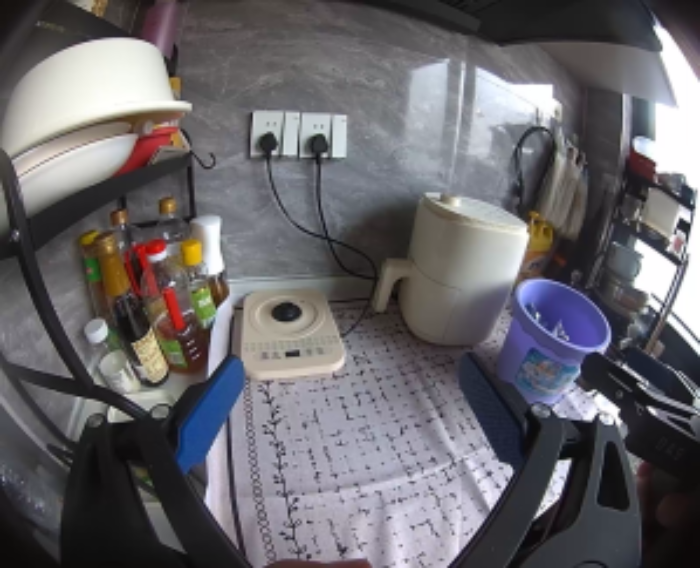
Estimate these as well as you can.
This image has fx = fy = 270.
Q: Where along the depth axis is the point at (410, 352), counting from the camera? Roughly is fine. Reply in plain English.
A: From the lens, the point at (410, 352) is about 475 millimetres away.
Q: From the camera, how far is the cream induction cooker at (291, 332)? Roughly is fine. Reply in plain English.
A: The cream induction cooker at (291, 332) lies at roughly 455 millimetres from the camera.
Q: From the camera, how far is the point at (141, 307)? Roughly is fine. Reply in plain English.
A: In this image, the depth of the point at (141, 307) is roughly 298 millimetres.
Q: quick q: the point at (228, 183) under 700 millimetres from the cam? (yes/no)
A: Yes.
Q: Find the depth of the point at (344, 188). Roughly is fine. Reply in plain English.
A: In this image, the depth of the point at (344, 188) is roughly 513 millimetres.
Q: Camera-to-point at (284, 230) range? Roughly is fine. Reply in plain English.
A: The point at (284, 230) has a depth from the camera of 521 millimetres.
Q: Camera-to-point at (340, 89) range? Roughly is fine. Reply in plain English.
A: The photo places the point at (340, 89) at a depth of 407 millimetres.
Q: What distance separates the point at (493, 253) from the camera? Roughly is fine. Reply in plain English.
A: The point at (493, 253) appears at a camera distance of 389 millimetres.
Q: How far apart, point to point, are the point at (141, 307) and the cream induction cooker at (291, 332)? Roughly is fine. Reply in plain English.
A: The straight-line distance between the point at (141, 307) and the cream induction cooker at (291, 332) is 257 millimetres.
